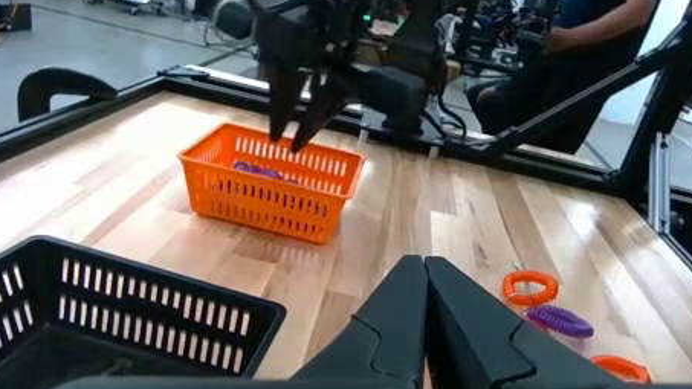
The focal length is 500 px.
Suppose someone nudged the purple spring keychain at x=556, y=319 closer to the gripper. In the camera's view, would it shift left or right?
left
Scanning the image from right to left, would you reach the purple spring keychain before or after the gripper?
before
